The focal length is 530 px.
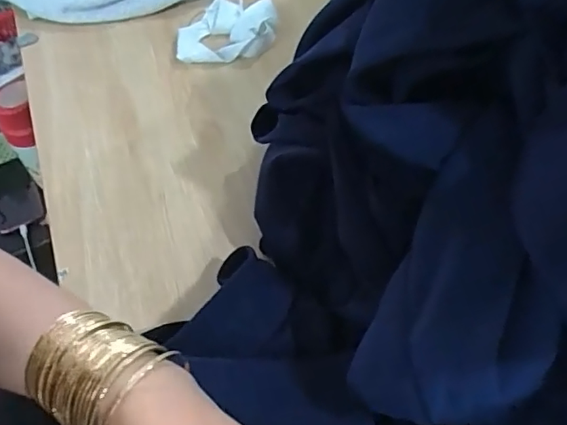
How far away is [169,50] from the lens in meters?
0.59

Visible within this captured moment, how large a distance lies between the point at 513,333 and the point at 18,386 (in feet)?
0.82

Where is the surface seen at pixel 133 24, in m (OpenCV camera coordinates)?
(-0.184, -0.231, 0.631)

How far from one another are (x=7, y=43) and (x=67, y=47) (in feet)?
1.66

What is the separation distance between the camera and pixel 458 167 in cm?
25.1

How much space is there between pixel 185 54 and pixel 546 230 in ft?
1.54

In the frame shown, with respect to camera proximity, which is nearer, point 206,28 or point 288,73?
point 288,73

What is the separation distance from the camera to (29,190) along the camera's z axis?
102.7 centimetres

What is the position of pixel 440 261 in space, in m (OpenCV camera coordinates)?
(0.074, 0.023, 0.255)

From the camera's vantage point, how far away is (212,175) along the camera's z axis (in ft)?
1.62

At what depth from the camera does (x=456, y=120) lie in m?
0.26

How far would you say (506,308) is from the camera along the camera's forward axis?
232 mm

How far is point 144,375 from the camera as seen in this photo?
0.773 ft

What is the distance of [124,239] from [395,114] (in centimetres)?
28.0

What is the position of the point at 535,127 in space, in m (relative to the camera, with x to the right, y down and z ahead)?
(0.103, -0.035, 0.220)

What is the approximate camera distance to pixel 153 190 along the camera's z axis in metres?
0.49

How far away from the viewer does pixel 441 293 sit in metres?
0.25

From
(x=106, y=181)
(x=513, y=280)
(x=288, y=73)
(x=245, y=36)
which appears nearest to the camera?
(x=513, y=280)

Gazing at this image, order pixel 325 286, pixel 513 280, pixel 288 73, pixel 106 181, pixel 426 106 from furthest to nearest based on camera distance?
pixel 106 181 → pixel 325 286 → pixel 288 73 → pixel 426 106 → pixel 513 280

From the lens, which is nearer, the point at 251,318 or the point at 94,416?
the point at 94,416

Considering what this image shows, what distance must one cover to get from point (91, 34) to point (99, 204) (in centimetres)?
26.0

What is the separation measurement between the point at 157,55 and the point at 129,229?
23.7cm

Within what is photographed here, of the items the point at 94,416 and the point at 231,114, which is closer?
the point at 94,416
